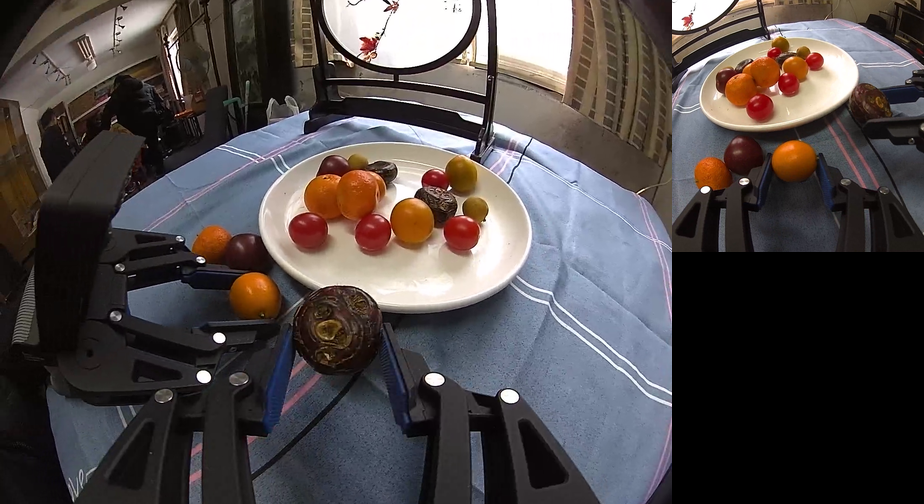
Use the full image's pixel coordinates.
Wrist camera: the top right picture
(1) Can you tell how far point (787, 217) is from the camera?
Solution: approximately 9.7 cm
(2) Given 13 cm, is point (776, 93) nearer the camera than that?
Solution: no
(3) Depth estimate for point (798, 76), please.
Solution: approximately 18.4 cm
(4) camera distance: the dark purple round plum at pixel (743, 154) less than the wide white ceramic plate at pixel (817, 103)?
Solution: yes
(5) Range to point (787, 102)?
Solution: approximately 17.1 cm
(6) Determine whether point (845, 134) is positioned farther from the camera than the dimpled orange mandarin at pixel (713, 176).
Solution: yes
